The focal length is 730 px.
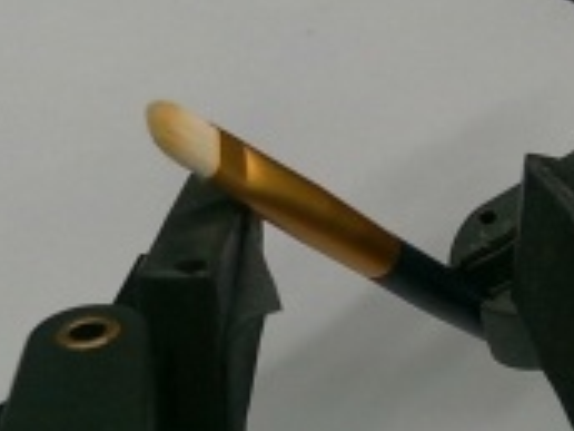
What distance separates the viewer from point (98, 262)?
9.11 inches

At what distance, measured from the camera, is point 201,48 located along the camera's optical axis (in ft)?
1.085

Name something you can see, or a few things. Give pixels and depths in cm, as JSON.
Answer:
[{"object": "brush", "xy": [281, 195], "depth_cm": 8.0}]

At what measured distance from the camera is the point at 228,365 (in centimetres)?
7.8

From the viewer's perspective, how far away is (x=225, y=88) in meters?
0.312

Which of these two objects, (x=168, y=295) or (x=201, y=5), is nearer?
(x=168, y=295)

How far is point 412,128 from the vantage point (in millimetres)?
319

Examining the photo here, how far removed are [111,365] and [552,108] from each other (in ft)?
1.104

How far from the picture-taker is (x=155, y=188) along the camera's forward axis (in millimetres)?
260

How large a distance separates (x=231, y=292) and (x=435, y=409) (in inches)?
6.13

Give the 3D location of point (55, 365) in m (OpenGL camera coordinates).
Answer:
(-0.021, -0.014, -0.068)

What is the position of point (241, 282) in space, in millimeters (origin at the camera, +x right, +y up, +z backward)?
(-5, -7, -82)

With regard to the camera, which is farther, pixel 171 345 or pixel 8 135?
pixel 8 135

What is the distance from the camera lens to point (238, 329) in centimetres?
8.1

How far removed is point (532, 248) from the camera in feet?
0.300

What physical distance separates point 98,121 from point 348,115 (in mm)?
106

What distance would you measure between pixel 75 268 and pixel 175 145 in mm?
160

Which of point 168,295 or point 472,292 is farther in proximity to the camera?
point 472,292
